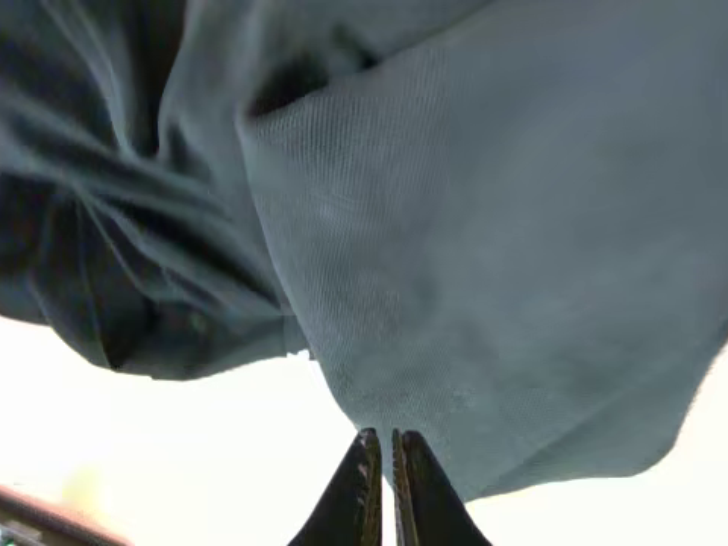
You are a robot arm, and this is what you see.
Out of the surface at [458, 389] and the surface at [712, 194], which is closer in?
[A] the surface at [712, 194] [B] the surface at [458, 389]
A
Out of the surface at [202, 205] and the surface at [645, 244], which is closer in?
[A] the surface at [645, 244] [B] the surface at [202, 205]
A
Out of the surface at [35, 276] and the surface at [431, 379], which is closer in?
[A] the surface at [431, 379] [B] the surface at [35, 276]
A
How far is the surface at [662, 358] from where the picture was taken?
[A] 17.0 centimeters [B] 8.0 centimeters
A
